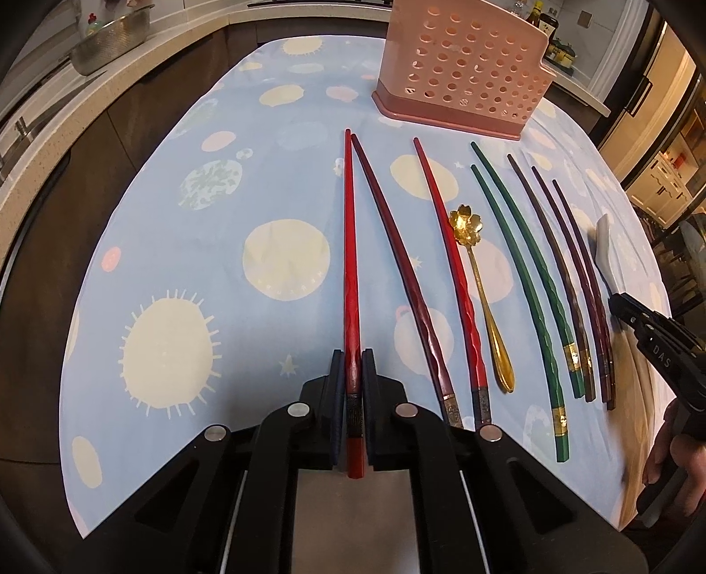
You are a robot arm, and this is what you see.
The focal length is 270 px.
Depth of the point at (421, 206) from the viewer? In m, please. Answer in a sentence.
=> Its depth is about 0.176 m.
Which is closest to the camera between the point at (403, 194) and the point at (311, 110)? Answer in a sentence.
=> The point at (403, 194) is closest.
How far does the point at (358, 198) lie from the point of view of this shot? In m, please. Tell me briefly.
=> Roughly 0.171 m from the viewpoint.
